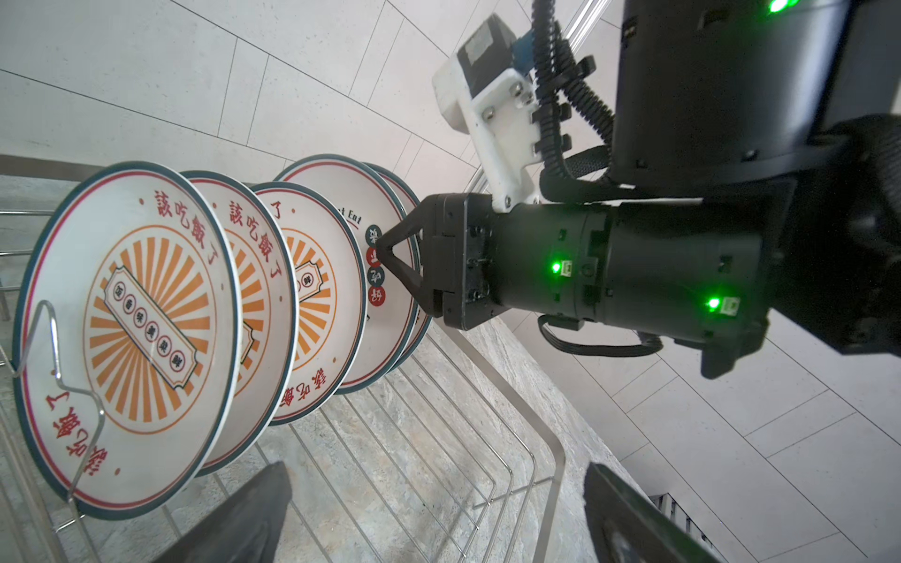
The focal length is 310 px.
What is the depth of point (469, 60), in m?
0.164
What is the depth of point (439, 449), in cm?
37.2
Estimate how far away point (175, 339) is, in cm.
17.7
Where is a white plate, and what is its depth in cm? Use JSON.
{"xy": [258, 245], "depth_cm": 19.5}
